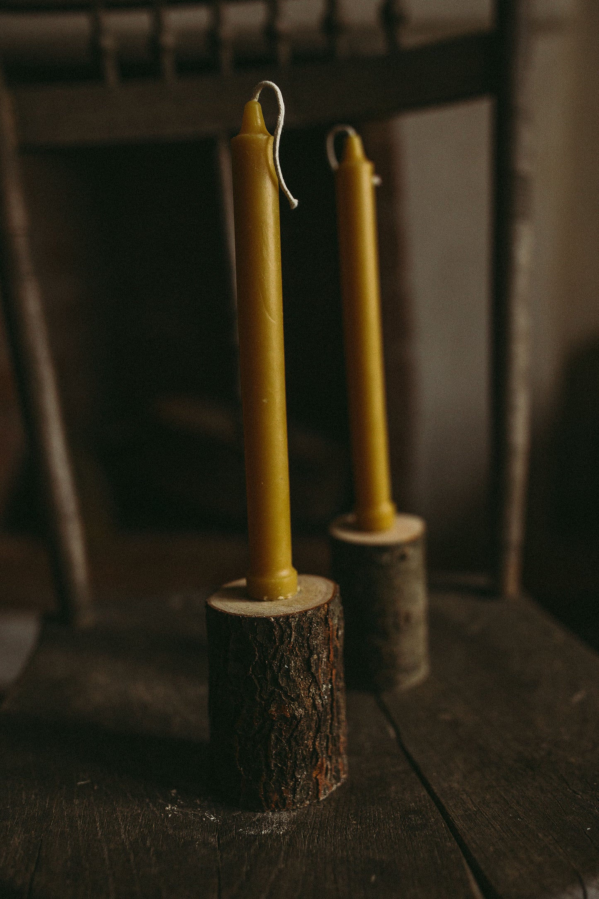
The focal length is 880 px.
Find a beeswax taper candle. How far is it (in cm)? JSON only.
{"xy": [263, 359], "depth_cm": 34.6}
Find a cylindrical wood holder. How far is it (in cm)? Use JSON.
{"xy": [277, 695], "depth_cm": 34.8}
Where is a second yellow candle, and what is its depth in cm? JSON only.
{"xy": [364, 338], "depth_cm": 44.6}
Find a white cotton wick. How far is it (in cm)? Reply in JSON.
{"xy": [277, 137], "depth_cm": 33.9}
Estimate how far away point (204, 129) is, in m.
0.562
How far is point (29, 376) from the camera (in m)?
0.568
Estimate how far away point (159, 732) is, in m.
0.415
